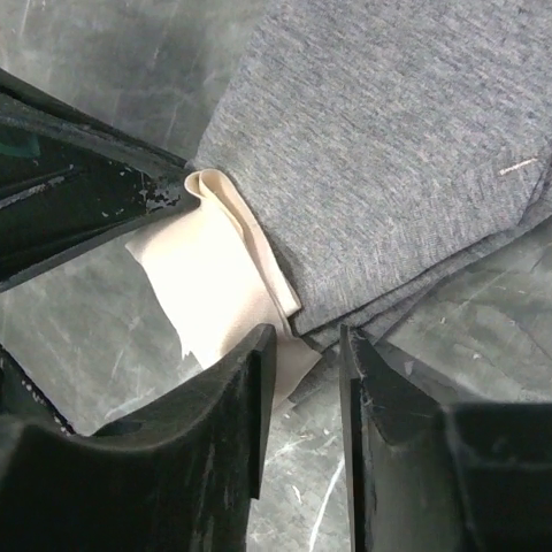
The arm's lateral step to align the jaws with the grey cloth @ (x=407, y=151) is 26 mm to the right.
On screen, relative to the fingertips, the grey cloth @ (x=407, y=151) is higher.
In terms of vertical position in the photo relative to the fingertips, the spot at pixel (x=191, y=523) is further down.
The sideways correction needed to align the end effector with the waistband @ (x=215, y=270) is 31 mm to the left.
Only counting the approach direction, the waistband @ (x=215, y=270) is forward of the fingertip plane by 23 mm.
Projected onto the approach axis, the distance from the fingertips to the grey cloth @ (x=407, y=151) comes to 21 mm.
